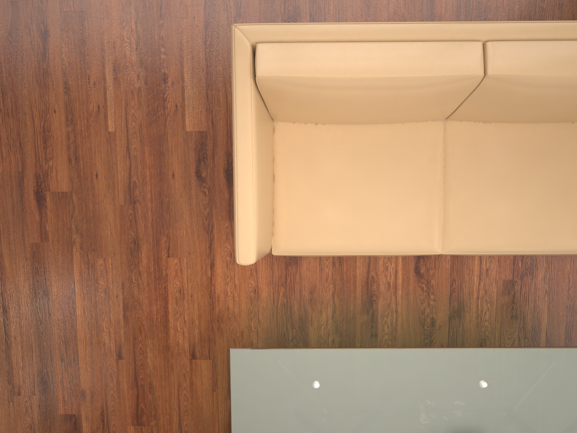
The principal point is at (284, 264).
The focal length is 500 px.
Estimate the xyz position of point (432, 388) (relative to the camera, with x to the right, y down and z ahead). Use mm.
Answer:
(632, 531, 2133)

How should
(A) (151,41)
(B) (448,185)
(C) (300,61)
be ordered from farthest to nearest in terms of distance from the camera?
(A) (151,41), (B) (448,185), (C) (300,61)

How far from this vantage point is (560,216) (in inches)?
85.9

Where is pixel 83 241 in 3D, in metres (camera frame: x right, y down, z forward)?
(-1.07, -0.13, 2.63)

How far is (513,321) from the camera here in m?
2.67

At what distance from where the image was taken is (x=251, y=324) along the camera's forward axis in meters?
2.68

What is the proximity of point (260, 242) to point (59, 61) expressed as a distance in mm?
1552

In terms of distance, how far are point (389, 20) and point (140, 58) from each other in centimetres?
127

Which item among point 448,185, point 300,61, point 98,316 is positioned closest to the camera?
point 300,61

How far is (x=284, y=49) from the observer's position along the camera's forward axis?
173 centimetres

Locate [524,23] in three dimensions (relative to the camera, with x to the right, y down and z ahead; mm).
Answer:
(840, -844, 1739)

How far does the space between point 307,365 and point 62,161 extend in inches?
64.9

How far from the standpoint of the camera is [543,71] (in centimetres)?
172

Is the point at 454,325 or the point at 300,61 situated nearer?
the point at 300,61

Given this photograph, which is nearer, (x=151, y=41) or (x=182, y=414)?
(x=151, y=41)

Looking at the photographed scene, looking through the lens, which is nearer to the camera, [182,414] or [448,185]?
[448,185]

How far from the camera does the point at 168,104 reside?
255cm

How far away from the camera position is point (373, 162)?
2.17m

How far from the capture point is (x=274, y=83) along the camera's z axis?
5.78ft

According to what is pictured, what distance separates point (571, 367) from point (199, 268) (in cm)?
180

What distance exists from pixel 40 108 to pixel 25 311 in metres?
1.07

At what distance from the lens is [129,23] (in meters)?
2.51

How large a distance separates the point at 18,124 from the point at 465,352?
2449 mm
